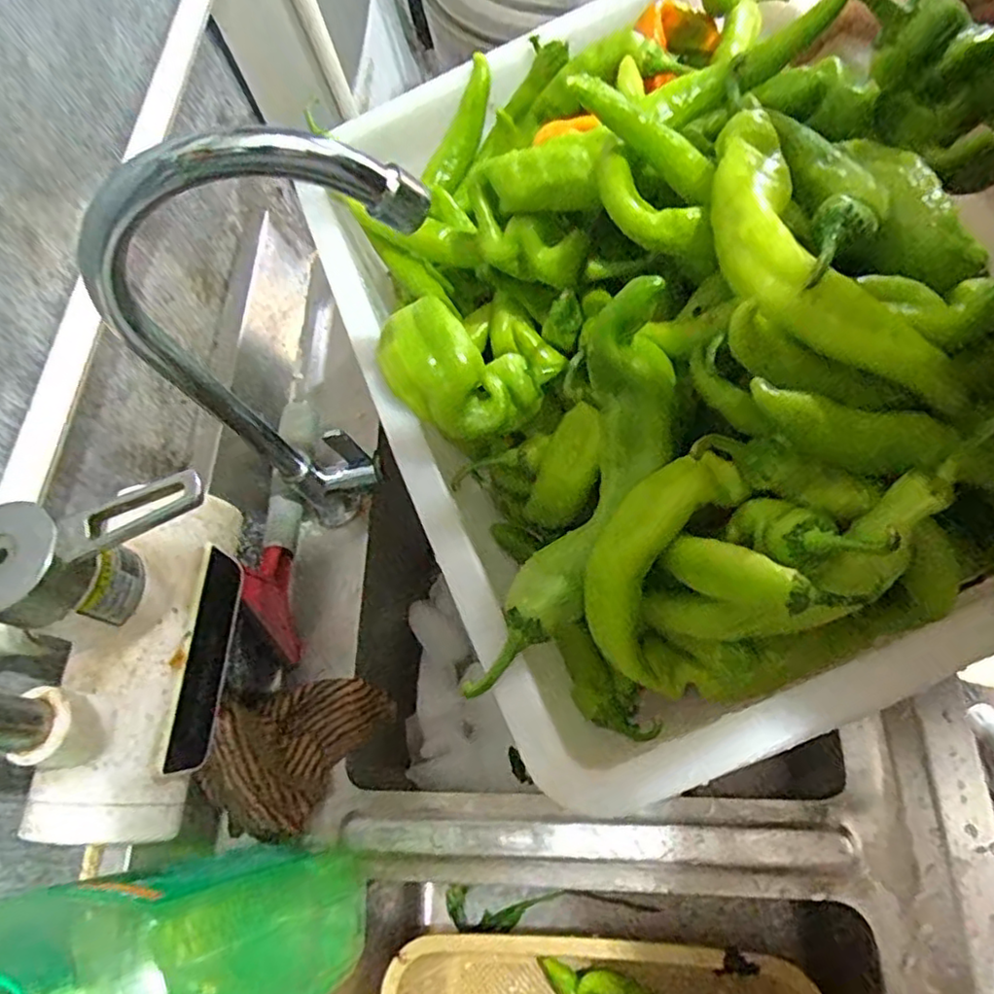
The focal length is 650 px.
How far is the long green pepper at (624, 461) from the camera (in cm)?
30.0
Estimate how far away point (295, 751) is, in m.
0.40
